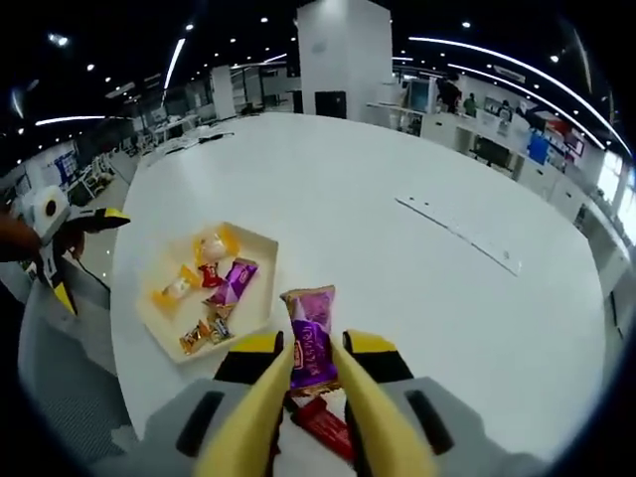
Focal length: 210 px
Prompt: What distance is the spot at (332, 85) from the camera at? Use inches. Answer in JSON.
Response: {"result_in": 92.1}

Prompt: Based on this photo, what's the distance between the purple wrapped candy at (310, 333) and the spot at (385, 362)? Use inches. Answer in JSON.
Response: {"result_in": 2.4}

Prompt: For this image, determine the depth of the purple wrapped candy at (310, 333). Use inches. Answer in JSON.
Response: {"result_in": 4.9}

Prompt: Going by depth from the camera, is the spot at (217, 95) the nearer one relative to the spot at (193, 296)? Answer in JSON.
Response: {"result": false}

